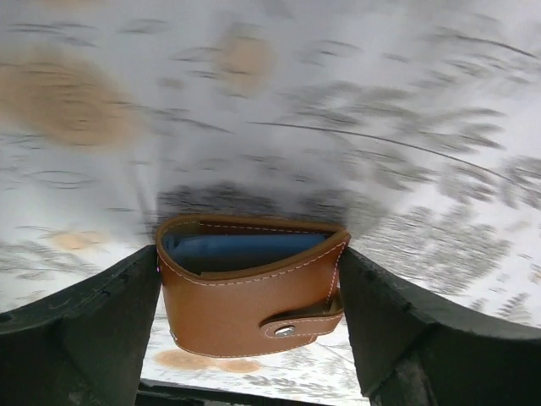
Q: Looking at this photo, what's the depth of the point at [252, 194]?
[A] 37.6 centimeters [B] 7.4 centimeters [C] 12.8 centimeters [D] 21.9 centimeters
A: [C] 12.8 centimeters
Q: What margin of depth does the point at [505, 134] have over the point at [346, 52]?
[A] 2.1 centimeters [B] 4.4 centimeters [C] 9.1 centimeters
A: [A] 2.1 centimeters
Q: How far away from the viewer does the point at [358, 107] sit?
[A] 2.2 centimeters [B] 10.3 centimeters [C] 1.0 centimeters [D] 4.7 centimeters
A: [B] 10.3 centimeters
